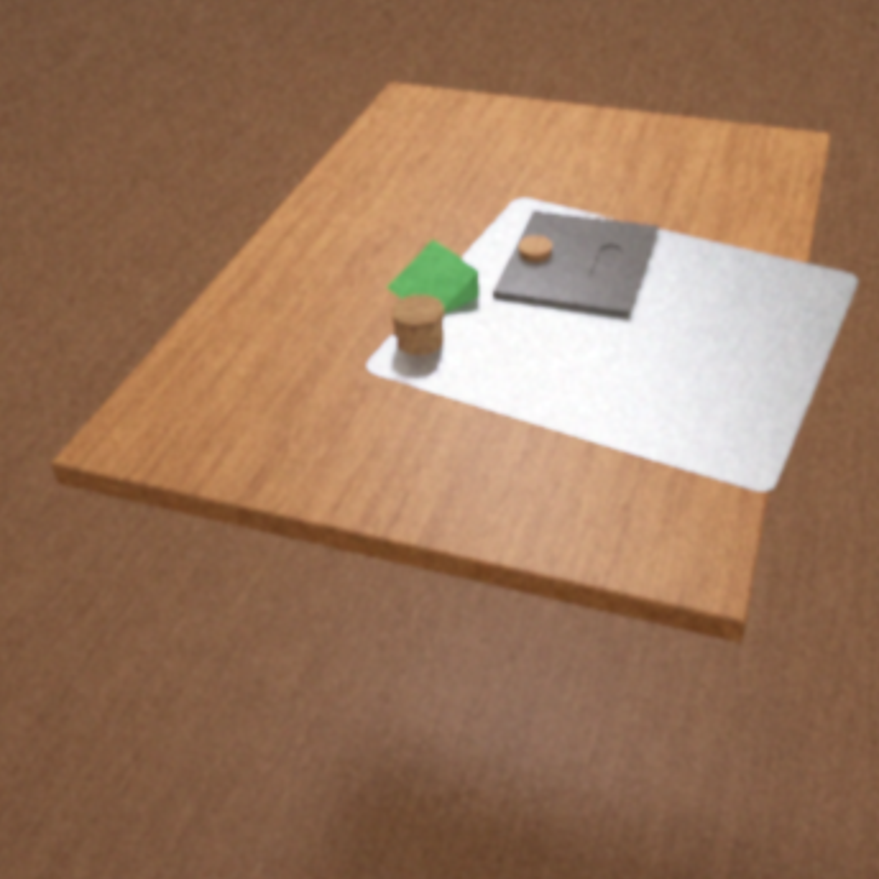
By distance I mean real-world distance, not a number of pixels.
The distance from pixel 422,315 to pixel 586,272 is 21.1 cm.
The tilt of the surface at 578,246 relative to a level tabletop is 0°.
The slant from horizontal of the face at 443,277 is 26°.
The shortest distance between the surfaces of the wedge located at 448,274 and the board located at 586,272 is 1.1 cm.
